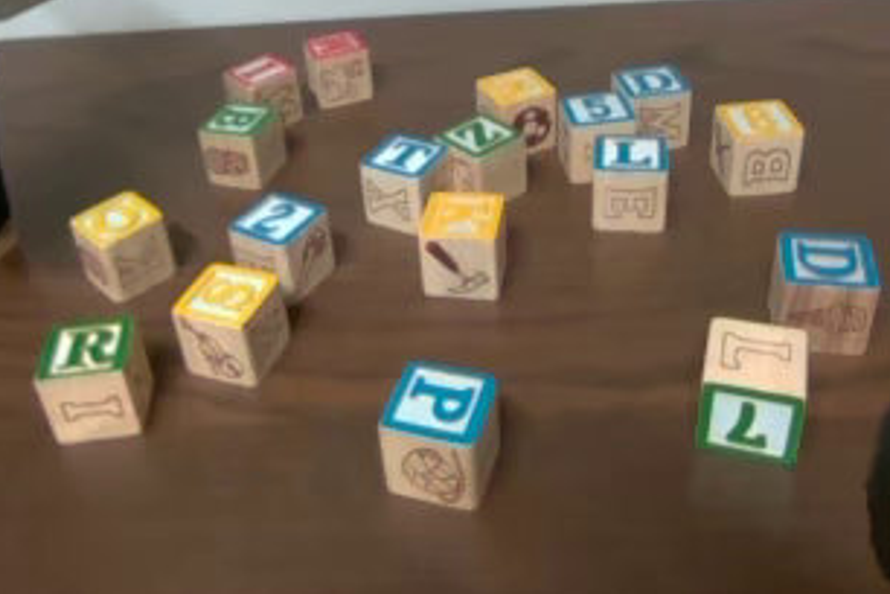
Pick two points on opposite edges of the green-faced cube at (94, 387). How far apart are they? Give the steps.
Real size ≈ 4.0 cm
Edges: (86, 321), (101, 437)
Apparent size = sqrt((101 - 86)^2 + (437 - 321)^2) = 117 px
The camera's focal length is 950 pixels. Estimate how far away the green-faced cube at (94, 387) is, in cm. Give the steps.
Distance = focal length * real size / apparent size = 950 * 4.0 / 117 = 32.5 cm
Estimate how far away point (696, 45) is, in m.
0.545
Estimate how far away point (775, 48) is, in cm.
53.6
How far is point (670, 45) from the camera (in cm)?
54.8
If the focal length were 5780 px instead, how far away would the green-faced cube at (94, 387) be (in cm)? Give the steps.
Distance = focal length * real size / apparent size = 5780 * 4.0 / 117 = 197.6 cm
